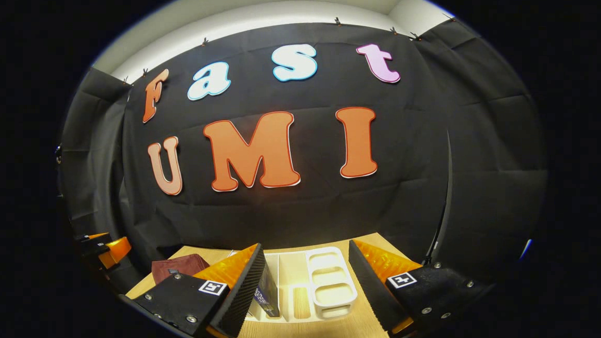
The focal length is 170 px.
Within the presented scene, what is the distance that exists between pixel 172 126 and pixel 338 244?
0.960m

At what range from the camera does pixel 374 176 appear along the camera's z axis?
61.0 centimetres

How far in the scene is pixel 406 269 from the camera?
0.073 meters

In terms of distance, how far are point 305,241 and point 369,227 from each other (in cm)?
30.7

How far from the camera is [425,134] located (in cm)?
57.0

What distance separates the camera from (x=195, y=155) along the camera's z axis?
1.895 ft

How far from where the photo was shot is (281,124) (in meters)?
0.558

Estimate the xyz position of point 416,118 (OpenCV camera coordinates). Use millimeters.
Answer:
(498, -251, 560)

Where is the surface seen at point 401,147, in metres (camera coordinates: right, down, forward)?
(0.408, -0.102, 0.583)

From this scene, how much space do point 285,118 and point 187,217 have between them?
689mm

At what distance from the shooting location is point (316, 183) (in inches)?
23.99

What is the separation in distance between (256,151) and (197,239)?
62.9 cm

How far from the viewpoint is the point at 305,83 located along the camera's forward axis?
536mm

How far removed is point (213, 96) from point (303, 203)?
0.607 meters

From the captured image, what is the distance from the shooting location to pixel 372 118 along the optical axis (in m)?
0.557

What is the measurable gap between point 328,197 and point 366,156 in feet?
0.755

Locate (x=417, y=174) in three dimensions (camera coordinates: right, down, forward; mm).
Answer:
(522, 27, 609)

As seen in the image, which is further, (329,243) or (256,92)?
(329,243)

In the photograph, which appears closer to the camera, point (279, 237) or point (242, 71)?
point (242, 71)

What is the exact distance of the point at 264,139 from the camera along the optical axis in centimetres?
56.8

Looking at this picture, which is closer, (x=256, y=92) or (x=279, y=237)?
(x=256, y=92)
